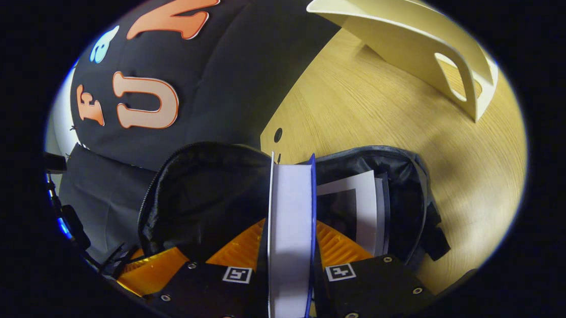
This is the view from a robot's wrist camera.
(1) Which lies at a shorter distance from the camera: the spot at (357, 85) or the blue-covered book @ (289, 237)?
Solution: The blue-covered book @ (289, 237)
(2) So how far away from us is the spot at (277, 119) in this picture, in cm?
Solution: 59.3 cm
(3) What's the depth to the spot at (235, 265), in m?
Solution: 0.074 m
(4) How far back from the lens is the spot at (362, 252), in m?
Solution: 0.080 m
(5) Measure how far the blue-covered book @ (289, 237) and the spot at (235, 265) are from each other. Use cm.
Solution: 4.9 cm
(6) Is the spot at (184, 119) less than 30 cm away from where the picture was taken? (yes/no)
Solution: No
